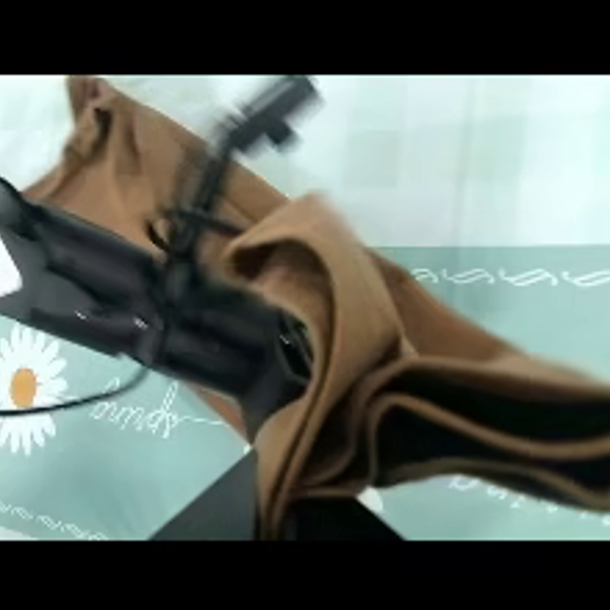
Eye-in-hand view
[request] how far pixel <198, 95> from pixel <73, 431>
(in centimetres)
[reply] The distance is about 31 centimetres.
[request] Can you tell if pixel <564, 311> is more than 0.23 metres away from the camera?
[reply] yes
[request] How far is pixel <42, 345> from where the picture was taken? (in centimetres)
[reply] Somewhere near 58 centimetres.
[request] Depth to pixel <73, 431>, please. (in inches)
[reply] 22 inches from the camera.
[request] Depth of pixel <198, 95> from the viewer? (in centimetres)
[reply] About 52 centimetres.
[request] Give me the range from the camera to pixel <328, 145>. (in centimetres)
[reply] It's roughly 45 centimetres from the lens.
